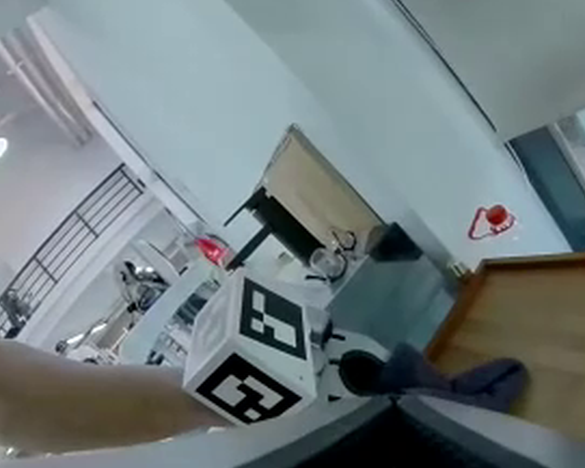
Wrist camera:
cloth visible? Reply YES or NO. YES
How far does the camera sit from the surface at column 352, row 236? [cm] Roughly 54.0cm
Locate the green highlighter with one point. I can't answer that: there isn't a green highlighter in the photo.
